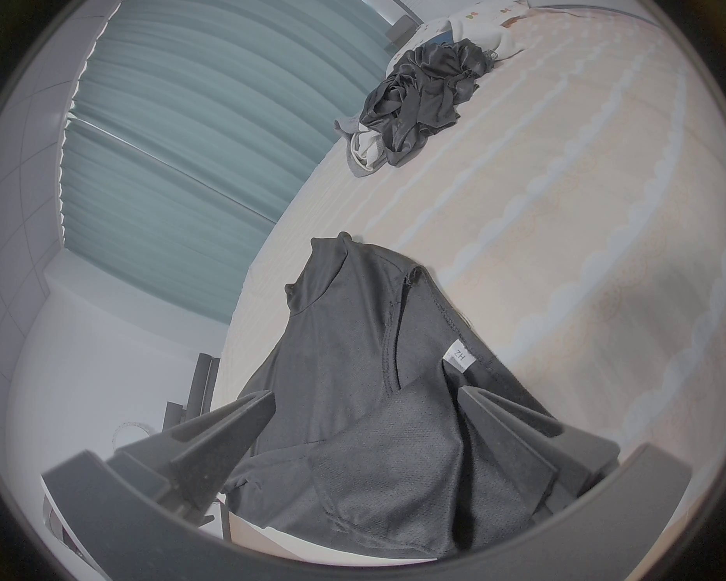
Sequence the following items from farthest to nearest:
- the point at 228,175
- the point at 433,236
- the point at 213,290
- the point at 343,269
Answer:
the point at 213,290
the point at 228,175
the point at 343,269
the point at 433,236

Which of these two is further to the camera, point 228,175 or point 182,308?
point 182,308

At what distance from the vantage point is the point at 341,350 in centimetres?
21.7

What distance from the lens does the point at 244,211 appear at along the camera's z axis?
57.23 inches

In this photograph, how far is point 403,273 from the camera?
0.186m

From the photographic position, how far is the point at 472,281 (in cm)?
14.2

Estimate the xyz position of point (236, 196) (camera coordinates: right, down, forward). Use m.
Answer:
(-1.004, -0.747, 1.352)

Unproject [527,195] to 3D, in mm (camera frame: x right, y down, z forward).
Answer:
(132, -77, 126)

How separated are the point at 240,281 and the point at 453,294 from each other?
7.544 feet

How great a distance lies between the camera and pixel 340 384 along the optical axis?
198mm

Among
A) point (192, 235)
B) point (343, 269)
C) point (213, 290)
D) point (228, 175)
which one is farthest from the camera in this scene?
point (213, 290)

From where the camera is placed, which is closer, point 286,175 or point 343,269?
point 343,269

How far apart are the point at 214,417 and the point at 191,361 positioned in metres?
2.707

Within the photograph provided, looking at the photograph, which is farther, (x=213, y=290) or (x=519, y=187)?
(x=213, y=290)

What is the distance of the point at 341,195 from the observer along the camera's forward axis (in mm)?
449

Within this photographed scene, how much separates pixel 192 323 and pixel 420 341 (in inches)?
112.83

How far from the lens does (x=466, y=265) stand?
0.491ft

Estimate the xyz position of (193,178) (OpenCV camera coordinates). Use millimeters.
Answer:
(-1311, -872, 1149)

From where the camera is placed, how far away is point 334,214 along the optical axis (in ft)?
1.395

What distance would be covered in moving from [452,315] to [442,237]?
79mm

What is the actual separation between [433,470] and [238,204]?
1.861 meters

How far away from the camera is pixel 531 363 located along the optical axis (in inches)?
3.58

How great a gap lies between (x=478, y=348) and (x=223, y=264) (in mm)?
2238
